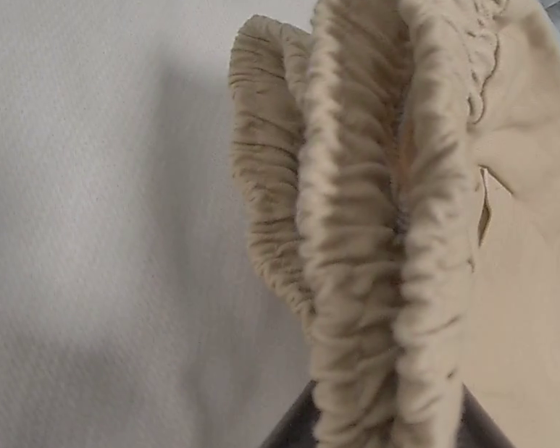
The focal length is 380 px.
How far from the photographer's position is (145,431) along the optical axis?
0.319 feet

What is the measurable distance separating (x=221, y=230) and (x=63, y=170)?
5.2 cm

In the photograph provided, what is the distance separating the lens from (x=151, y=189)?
120 mm

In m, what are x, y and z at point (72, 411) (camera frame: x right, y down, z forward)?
(-0.054, 0.048, 0.090)

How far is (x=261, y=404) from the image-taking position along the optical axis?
116 mm

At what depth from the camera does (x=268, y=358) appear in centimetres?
12.2

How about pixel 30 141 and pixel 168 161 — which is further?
pixel 168 161

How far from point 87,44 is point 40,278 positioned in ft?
0.26

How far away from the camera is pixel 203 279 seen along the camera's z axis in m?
0.12

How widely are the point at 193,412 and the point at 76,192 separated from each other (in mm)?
69

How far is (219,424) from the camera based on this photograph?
0.11 m

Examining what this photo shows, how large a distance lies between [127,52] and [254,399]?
124mm

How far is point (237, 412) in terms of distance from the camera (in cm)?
11.1

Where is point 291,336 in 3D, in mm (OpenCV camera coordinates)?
(3, 38, 130)

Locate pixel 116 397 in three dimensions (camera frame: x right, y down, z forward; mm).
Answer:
(-44, 46, 97)

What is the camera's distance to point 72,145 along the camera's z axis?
0.360 ft

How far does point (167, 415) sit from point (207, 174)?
0.08 m

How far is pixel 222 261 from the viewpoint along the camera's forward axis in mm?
125

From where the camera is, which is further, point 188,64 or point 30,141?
point 188,64

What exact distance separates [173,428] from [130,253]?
0.163 ft

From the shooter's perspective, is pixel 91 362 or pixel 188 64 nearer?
pixel 91 362
